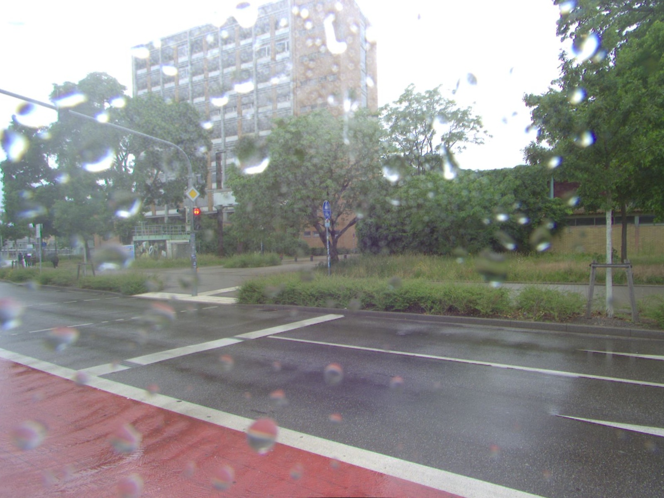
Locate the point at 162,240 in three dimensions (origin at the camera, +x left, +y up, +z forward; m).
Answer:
(15.04, 0.67, 36.92)

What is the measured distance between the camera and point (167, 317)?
10322 millimetres

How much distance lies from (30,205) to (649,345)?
4940 cm

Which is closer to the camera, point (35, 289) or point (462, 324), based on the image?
point (462, 324)

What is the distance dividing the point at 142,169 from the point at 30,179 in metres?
11.0

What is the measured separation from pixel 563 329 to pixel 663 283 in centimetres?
751

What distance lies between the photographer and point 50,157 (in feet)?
156

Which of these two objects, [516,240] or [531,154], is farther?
[516,240]

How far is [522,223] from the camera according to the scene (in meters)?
24.9

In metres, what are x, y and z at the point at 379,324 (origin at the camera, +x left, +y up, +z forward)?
(-1.03, -1.58, 8.82)

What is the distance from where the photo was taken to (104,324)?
932cm

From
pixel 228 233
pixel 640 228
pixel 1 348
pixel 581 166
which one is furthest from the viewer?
pixel 228 233

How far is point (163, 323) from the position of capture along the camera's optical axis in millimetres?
9356

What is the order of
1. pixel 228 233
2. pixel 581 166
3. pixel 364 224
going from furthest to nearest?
pixel 228 233
pixel 364 224
pixel 581 166

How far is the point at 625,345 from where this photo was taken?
6.52 m

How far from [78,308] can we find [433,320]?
10246mm

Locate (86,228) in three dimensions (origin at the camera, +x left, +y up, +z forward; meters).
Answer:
(12.00, 0.95, 20.39)

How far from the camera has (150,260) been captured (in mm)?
34914

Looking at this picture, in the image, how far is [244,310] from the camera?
1251 centimetres

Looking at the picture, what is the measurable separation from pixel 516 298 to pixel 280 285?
21.1 ft

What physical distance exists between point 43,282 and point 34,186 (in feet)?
84.7

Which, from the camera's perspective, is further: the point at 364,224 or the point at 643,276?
the point at 364,224

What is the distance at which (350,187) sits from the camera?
2154cm
